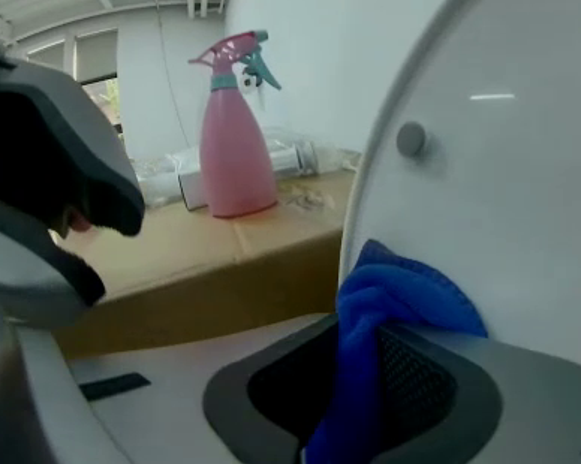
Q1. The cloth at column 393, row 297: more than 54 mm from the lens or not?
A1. Yes

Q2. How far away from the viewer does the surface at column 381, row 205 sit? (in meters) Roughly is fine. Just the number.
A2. 0.10

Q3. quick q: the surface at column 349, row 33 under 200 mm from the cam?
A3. No

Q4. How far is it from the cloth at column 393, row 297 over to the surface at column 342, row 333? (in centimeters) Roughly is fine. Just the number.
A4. 3

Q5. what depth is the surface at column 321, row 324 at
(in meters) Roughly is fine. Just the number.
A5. 0.10

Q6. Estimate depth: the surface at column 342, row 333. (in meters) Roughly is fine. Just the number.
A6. 0.10

